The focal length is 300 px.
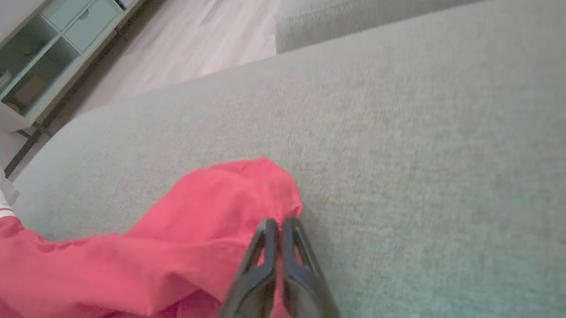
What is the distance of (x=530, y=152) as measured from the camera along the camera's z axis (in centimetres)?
12.8

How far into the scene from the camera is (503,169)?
0.421ft

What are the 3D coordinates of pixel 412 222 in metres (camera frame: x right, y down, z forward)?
(0.056, 0.028, 0.129)

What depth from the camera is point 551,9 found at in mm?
188

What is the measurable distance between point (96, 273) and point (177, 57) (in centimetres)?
162.4

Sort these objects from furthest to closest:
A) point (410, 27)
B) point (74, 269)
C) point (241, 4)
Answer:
point (241, 4) → point (410, 27) → point (74, 269)

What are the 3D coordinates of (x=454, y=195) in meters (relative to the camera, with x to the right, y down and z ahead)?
(0.074, 0.016, 0.129)

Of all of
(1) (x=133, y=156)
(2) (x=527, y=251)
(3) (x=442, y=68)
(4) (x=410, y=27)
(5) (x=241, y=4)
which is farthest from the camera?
(5) (x=241, y=4)

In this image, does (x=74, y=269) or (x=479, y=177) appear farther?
(x=74, y=269)

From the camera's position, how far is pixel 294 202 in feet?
0.435

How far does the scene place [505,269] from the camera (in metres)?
0.104

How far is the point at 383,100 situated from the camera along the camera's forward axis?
0.189m

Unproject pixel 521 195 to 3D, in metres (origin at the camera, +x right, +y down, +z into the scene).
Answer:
(0.094, 0.014, 0.118)

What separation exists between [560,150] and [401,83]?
9.1 cm

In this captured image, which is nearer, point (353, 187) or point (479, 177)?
point (479, 177)

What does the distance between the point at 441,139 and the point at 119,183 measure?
0.260m

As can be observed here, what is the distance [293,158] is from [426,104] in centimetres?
7.9

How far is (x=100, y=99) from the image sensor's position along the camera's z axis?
5.952 ft

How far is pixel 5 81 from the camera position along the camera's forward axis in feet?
5.526

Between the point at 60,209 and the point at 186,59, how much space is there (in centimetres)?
135.9

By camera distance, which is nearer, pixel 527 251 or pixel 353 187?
pixel 527 251

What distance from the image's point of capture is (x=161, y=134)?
0.982 ft

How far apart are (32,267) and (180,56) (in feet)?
5.220
